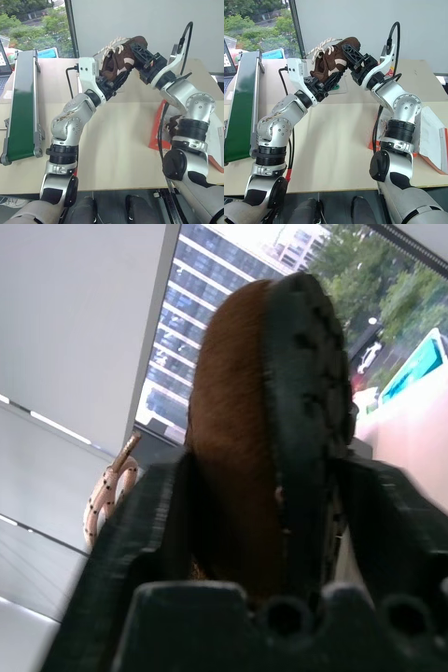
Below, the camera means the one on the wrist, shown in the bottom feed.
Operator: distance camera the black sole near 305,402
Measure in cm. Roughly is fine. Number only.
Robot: 8
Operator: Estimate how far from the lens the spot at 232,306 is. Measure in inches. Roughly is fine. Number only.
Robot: 4
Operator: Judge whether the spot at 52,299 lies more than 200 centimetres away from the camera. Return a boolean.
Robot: false
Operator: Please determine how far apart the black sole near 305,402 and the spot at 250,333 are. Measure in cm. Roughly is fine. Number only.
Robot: 2
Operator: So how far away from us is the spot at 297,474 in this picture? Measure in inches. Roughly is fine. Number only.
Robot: 3
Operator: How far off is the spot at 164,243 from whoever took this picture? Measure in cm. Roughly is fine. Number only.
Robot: 95
